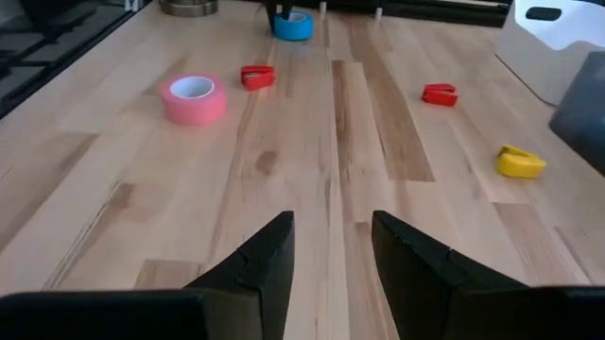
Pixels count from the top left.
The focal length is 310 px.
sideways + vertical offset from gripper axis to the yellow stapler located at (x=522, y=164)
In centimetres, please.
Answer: Shift 18.6 cm to the right and 3.9 cm down.
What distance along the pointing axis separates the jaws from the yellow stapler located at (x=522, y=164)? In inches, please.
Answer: 6.7 in ahead.
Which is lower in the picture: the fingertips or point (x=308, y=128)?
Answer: In the picture, the fingertips appear lower than point (x=308, y=128).
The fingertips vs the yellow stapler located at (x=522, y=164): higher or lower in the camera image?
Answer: The fingertips are lower in the camera image.
